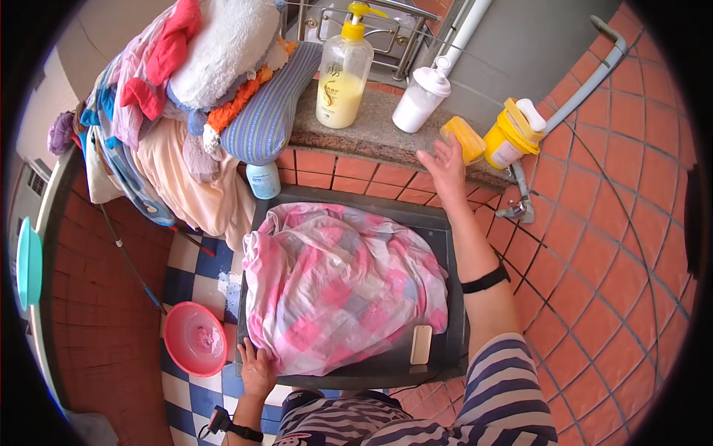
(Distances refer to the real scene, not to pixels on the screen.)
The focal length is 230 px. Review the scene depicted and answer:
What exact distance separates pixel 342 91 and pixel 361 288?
519 millimetres

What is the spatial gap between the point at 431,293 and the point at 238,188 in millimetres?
677

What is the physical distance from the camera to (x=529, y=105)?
35.9 cm

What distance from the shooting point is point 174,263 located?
1.07 meters

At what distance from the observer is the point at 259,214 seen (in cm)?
61.7

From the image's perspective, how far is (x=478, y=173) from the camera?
0.54 meters

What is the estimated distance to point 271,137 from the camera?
0.34m

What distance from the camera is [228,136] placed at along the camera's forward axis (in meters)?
0.33

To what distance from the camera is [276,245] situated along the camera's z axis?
0.53m

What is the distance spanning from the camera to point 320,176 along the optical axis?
63.0 centimetres

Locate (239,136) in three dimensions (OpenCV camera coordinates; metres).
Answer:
(-0.195, -0.145, 0.332)

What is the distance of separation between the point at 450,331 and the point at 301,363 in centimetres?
51.3

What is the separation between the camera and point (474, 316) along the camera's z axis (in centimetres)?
31.8

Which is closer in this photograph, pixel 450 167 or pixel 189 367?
pixel 450 167

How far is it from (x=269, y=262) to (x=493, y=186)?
0.65m

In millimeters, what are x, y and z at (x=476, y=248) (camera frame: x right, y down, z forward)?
(190, 41, 320)

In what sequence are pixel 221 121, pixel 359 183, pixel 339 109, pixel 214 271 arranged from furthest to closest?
1. pixel 214 271
2. pixel 359 183
3. pixel 339 109
4. pixel 221 121

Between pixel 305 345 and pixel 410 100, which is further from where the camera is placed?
pixel 305 345

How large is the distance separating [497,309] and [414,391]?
882 mm

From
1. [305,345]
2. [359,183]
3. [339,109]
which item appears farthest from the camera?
[359,183]

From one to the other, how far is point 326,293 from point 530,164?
2.180ft

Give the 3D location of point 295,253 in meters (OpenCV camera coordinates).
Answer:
(-0.156, 0.083, 0.587)

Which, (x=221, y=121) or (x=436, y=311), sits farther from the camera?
(x=436, y=311)
